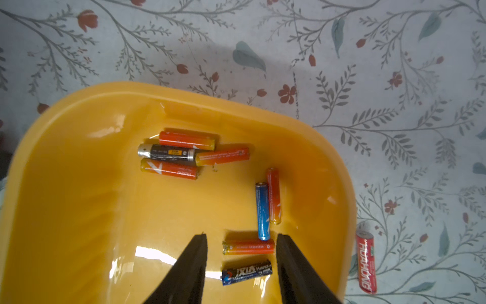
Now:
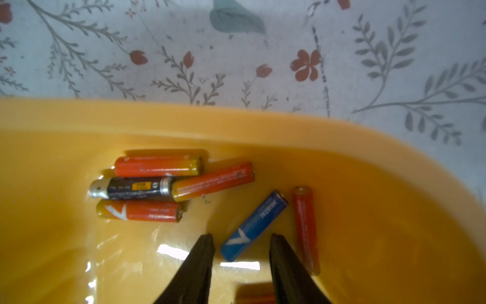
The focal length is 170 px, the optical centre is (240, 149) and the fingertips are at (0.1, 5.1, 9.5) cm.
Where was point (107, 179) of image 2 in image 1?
[150, 144]
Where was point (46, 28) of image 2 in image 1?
[121, 37]
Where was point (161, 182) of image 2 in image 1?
[188, 151]
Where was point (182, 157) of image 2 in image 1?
[205, 137]
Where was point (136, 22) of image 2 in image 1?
[184, 47]
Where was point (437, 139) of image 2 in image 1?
[358, 151]
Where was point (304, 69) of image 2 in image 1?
[285, 96]
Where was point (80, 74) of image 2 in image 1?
[139, 71]
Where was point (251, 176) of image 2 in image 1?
[247, 155]
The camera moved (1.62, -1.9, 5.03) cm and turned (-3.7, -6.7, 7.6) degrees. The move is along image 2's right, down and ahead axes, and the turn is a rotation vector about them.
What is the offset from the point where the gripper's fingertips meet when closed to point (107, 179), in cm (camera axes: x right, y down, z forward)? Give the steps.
In image 1: (150, 144)
Lens distortion: small
With the camera's turn undone = (150, 144) rotated by (3.7, 6.7, -7.6) degrees = (173, 144)
Shift in x = 173 - 107 = 66 px
Pixels from centre = 173 - 240 = -67 px
Depth = (focal length * move right - pixels from centre * move ahead) / shift = (170 * 1.62 - (-67) * 5.03) / 66 = (275.4 - (-337.01)) / 66 = 612.41 / 66 = 9.3 cm
Right of the camera = (x - centre x) * depth / focal length = (107 - 240) * 9.3 / 170 = -7.3 cm
Down from the camera = (y - centre y) * depth / focal length = (179 - 149) * 9.3 / 170 = 1.6 cm
From the fingertips = (right, down, depth) - fingertips = (-7.3, 1.6, 9.3) - (0.1, 5.1, 9.5) = (-7.4, -3.5, -0.2) cm
Between the fingers? no
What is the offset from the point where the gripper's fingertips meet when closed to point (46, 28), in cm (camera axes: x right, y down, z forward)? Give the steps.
In image 1: (121, 37)
Lens distortion: small
With the camera's turn undone = (121, 37) rotated by (3.7, 6.7, -7.6) degrees = (131, 45)
Shift in x = 131 - 46 = 85 px
Pixels from centre = 131 - 240 = -109 px
Depth = (focal length * move right - pixels from centre * move ahead) / shift = (170 * 1.62 - (-109) * 5.03) / 85 = (275.4 - (-548.27)) / 85 = 823.67 / 85 = 9.7 cm
Right of the camera: about -11.1 cm
Down from the camera: about -6.4 cm
From the fingertips = (right, down, depth) - fingertips = (-11.1, -6.4, 9.7) - (0.1, 5.1, 9.5) = (-11.2, -11.5, 0.2) cm
Between the fingers? no
